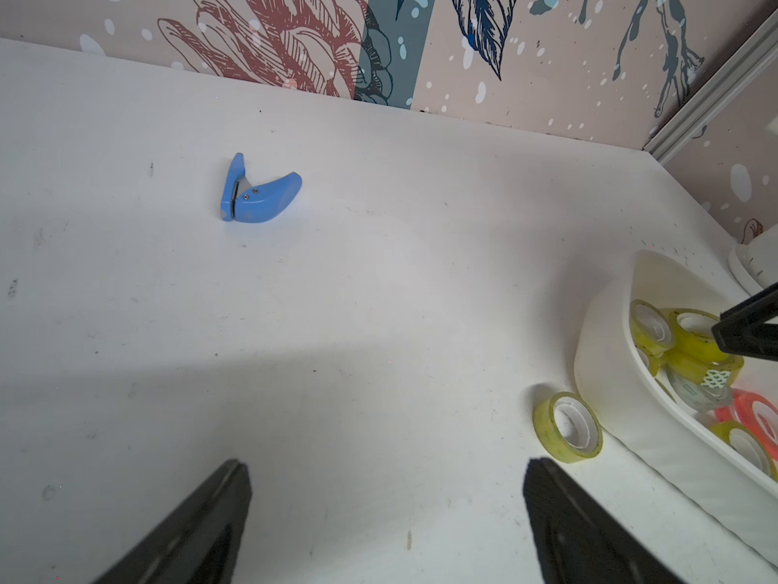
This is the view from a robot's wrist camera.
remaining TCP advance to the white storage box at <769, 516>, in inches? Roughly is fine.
About 2 in.
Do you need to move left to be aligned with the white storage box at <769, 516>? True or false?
False
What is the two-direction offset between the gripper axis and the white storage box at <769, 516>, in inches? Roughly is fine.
9 in to the right, then 5 in down.
